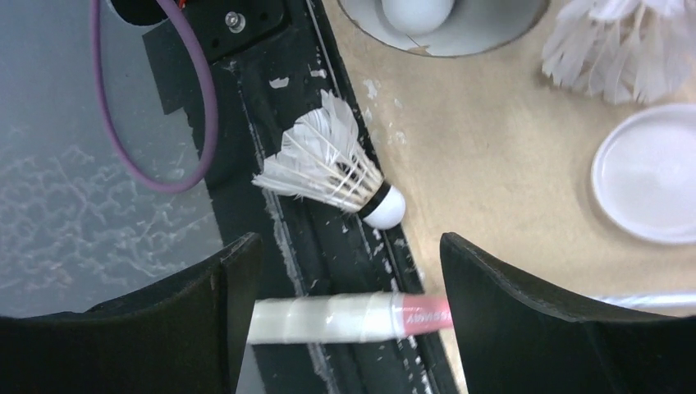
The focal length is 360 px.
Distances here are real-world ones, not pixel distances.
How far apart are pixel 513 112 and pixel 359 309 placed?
0.457 ft

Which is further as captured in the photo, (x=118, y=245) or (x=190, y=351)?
(x=118, y=245)

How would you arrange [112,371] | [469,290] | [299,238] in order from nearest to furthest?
[112,371] → [469,290] → [299,238]

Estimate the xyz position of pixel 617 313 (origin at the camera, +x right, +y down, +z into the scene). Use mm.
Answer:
(50, 21, 66)

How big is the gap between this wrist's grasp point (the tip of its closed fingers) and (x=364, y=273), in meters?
0.081

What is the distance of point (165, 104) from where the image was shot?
0.264 metres

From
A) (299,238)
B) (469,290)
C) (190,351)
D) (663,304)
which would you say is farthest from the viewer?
(299,238)

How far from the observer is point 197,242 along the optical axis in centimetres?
25.7

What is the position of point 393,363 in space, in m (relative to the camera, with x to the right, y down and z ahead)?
(0.024, 0.099, 0.220)

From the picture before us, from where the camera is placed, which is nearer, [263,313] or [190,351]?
[190,351]

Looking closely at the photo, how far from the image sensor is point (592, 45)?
183mm

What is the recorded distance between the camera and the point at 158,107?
26.6cm

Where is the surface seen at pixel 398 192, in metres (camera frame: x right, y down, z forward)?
(0.025, -0.006, 0.208)

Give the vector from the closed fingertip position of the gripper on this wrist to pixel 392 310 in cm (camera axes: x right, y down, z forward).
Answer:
(2.2, 4.1, 3.7)

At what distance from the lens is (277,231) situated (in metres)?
0.237

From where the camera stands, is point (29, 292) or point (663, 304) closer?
point (663, 304)

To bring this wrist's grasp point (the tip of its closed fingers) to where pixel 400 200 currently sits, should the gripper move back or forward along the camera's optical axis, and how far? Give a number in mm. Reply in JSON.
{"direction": "forward", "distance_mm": 57}

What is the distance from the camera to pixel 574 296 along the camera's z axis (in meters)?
0.082

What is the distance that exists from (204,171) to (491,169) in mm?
175

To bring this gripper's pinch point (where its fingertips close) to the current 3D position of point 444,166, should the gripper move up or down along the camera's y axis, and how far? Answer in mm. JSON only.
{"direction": "up", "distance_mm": 37}

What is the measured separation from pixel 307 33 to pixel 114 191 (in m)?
0.195

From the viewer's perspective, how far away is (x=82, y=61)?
28.9 cm

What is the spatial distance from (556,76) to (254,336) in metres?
0.224

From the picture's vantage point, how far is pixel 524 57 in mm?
198

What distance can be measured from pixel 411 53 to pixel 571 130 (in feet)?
0.331

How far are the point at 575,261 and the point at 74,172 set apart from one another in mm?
372

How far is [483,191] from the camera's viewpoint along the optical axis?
20.6cm
